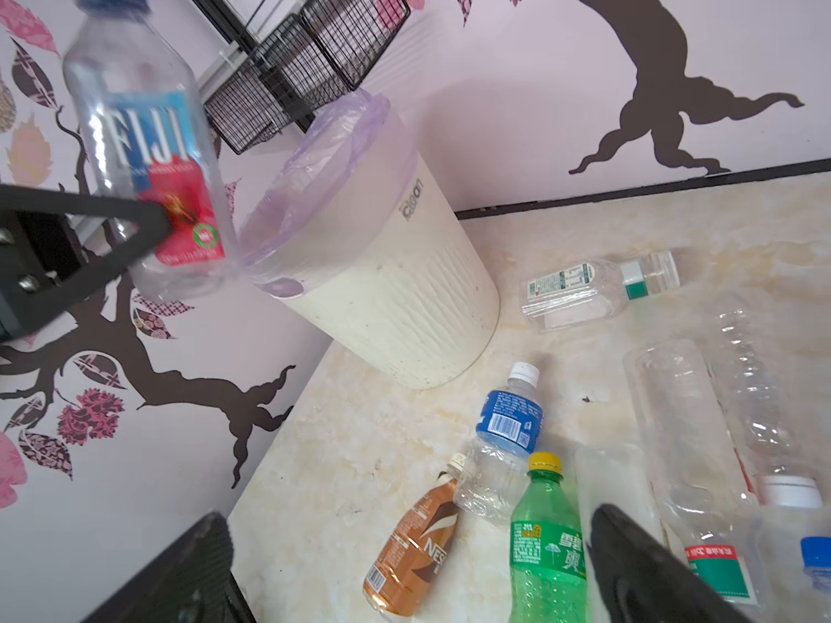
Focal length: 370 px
Q1. How far should I advance the hand so its fingertips are level with the bin at (411, 288) (centimetres)? Digits only.
A1. 33

Q2. Does the direction the gripper faces take it within 4 cm of the bin at (411, 288)? Write 1 for yes and 0 for no.
A2. 0

